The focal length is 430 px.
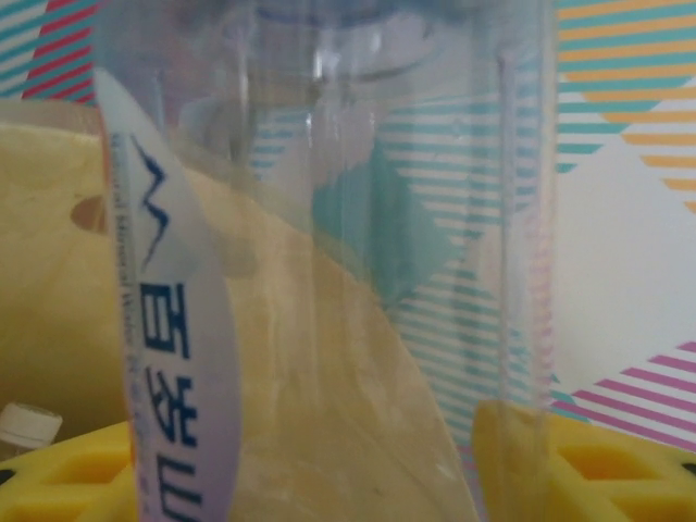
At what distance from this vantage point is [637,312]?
0.614 ft

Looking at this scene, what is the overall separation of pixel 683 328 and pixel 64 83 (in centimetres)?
31.3

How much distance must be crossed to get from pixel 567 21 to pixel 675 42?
4.3cm

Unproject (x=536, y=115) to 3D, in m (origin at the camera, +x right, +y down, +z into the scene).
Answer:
(0.093, -0.070, 0.202)

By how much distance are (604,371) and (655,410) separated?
0.081 ft

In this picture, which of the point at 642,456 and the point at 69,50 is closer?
the point at 642,456

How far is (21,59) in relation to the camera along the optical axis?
0.643ft

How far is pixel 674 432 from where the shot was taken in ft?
0.610

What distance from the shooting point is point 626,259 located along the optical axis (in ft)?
0.613

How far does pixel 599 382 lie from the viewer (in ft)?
0.656

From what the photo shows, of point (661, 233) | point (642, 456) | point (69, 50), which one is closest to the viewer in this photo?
point (642, 456)

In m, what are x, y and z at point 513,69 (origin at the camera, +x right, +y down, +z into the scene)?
(0.083, -0.093, 0.203)

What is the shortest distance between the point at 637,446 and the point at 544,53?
18.4 cm

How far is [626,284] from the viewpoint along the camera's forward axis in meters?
0.188

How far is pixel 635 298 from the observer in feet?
0.614

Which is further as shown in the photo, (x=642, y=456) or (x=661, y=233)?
(x=661, y=233)

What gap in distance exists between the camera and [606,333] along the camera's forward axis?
19.6 centimetres
